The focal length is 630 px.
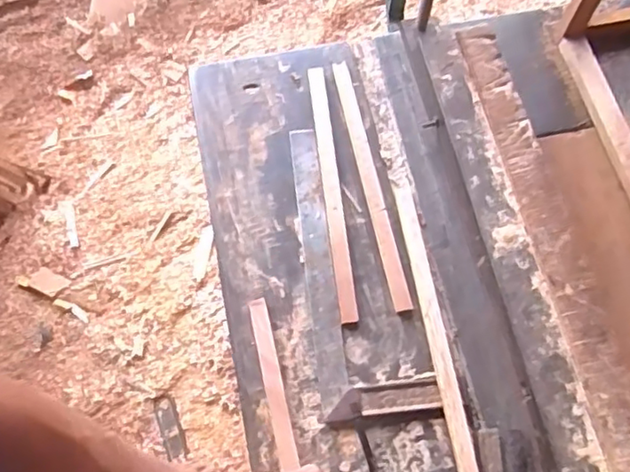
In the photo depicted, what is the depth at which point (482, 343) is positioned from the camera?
1.979 feet

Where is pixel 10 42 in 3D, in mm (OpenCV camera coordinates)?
(-815, -519, 1679)

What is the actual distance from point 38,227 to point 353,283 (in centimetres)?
104.9

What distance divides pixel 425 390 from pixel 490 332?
0.084 metres

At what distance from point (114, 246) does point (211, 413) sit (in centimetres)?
42.9

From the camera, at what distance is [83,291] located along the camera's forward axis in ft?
4.377

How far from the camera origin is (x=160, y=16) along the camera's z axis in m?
1.667

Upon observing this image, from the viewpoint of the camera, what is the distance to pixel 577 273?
0.570 metres

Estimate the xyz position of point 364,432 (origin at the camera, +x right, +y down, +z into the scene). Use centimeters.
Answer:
(4.5, 17.8, 57.3)

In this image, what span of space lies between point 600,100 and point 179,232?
36.88 inches

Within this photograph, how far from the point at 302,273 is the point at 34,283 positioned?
0.939 m

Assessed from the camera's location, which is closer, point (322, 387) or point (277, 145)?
point (322, 387)

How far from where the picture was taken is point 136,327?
1.303 m

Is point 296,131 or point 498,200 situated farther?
point 296,131

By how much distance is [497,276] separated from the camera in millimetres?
580

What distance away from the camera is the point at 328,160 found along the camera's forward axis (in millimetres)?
672

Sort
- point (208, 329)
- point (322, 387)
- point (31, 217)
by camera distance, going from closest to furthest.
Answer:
point (322, 387) < point (208, 329) < point (31, 217)

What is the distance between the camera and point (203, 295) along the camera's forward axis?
1305mm

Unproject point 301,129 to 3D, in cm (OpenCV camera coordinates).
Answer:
(-1.4, -11.6, 68.4)

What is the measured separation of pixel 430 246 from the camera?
64.7 cm

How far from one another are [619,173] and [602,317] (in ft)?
0.591

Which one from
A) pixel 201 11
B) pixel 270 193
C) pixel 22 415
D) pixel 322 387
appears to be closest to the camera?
pixel 22 415
